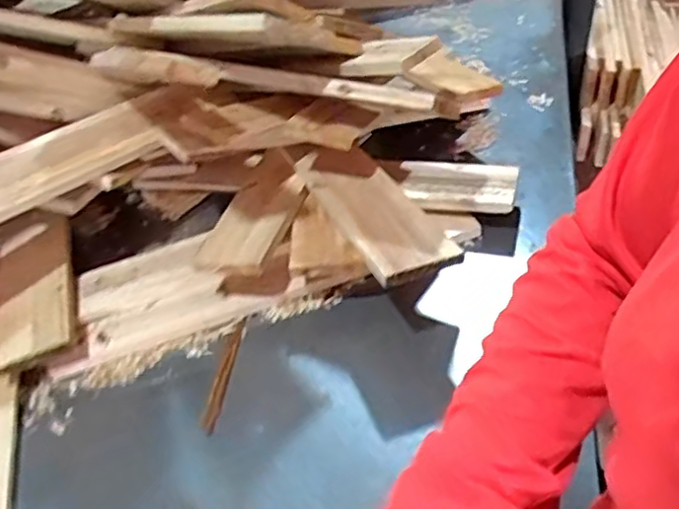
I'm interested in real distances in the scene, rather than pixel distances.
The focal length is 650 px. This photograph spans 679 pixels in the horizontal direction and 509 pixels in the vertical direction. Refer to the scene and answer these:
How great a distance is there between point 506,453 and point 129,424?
43.2 cm

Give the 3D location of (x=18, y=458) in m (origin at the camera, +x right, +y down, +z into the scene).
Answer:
(-0.306, 0.194, 0.616)

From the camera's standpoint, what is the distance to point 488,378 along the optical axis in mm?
351

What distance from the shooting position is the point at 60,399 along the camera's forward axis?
0.67m

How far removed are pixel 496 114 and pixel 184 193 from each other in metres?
0.46

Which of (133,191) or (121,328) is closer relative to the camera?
(121,328)

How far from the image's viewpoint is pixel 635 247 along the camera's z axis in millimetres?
315

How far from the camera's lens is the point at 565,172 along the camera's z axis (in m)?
0.83

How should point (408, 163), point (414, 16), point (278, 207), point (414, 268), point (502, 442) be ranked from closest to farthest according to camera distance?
point (502, 442), point (414, 268), point (278, 207), point (408, 163), point (414, 16)

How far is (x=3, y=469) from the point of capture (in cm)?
60.3

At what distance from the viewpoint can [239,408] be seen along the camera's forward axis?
25.19 inches

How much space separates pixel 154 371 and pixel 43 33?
42.3 cm

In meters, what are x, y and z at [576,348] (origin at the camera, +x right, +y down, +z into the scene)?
(0.128, 0.051, 0.350)

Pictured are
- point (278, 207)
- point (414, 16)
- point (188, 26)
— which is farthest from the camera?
point (414, 16)

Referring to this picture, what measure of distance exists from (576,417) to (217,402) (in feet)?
1.29

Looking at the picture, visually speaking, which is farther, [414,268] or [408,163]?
[408,163]

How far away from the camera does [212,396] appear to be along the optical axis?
65.5 cm

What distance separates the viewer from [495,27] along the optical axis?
114.8 centimetres

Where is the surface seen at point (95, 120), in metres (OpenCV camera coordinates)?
(-0.286, -0.157, 0.758)

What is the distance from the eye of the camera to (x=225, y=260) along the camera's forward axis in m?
0.68

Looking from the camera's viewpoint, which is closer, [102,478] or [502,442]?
[502,442]

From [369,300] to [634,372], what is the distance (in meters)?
0.48

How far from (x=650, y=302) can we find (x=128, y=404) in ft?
1.81
